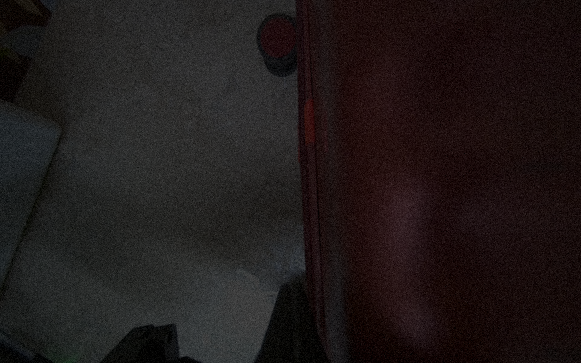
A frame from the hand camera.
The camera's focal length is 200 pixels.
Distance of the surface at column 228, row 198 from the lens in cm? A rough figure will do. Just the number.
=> 30
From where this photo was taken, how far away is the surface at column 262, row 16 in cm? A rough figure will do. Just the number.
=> 32
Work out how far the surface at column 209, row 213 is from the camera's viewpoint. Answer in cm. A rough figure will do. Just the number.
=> 30
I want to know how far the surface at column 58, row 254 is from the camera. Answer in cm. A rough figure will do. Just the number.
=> 31
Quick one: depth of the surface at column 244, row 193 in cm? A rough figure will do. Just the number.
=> 29
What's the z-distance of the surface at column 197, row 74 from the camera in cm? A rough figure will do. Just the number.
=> 32
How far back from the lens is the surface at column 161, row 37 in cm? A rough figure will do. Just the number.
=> 33
